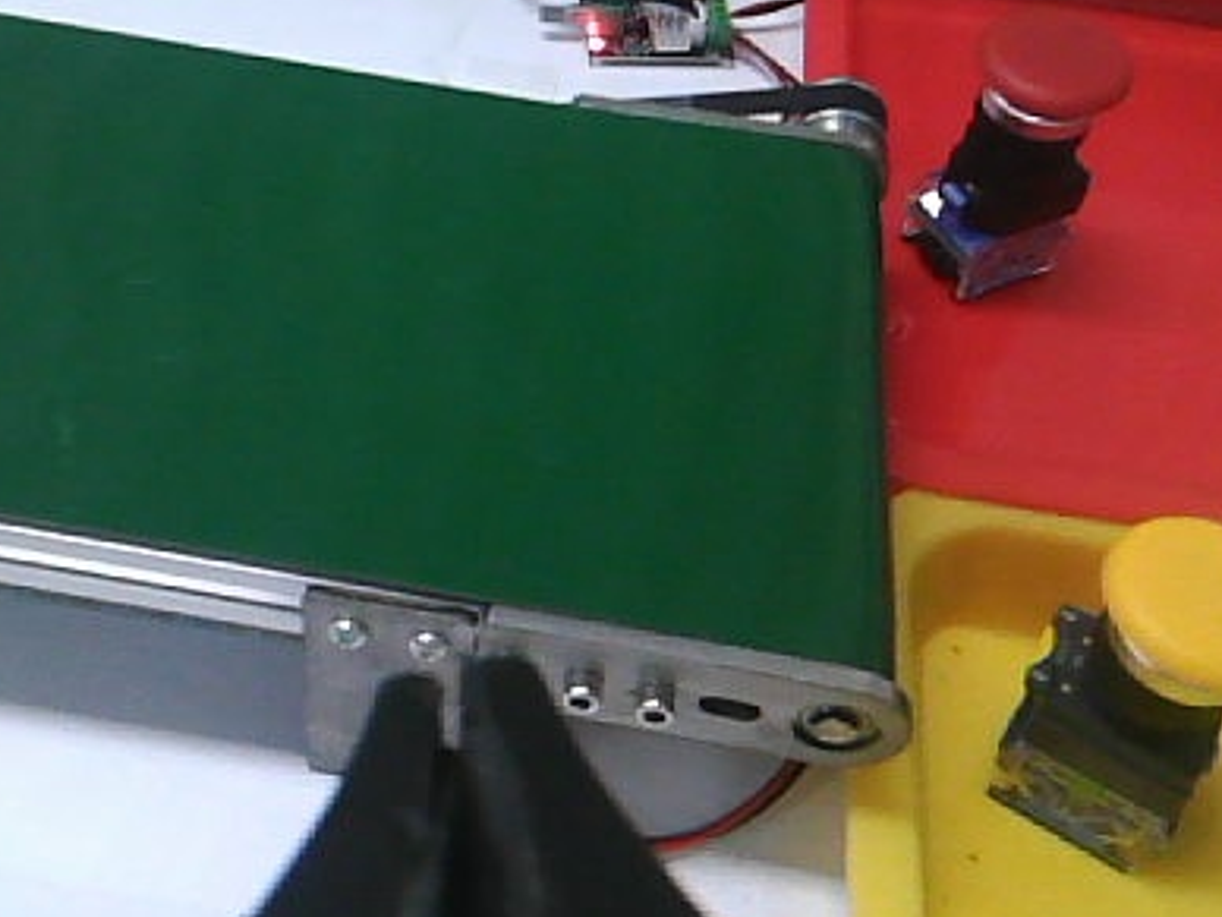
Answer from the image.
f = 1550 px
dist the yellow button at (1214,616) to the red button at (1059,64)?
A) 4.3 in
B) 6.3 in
B
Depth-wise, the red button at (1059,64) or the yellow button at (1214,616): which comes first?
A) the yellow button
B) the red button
A
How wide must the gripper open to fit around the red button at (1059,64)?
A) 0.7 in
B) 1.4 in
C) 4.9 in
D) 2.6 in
B
